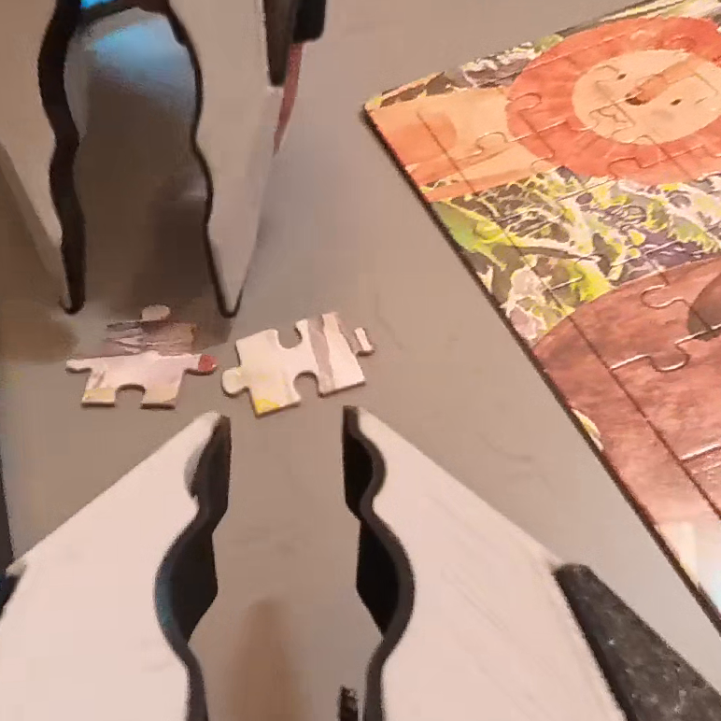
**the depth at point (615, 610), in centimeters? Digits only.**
8.6

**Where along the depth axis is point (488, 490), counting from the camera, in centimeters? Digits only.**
20.2

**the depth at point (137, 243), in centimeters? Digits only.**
27.7

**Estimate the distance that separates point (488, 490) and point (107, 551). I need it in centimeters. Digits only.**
12.9

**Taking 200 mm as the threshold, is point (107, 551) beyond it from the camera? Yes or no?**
No

